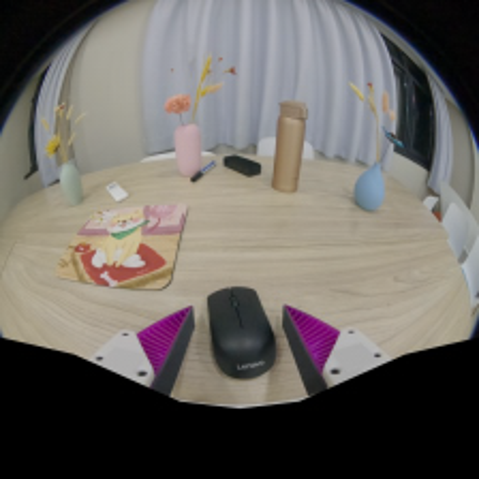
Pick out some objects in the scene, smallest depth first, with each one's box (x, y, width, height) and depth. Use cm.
black computer mouse: [207, 287, 69, 91]; 14.8 cm
cartoon dog mouse pad: [56, 203, 130, 86]; 27.1 cm
brown thermos bottle: [272, 101, 36, 91]; 32.0 cm
orange flower: [165, 94, 25, 19]; 32.4 cm
blue vase: [355, 163, 30, 49]; 34.9 cm
pink vase: [175, 124, 26, 53]; 40.9 cm
small white box: [107, 182, 21, 19]; 42.9 cm
black case: [225, 156, 36, 21]; 48.8 cm
white chair: [257, 137, 57, 23]; 92.0 cm

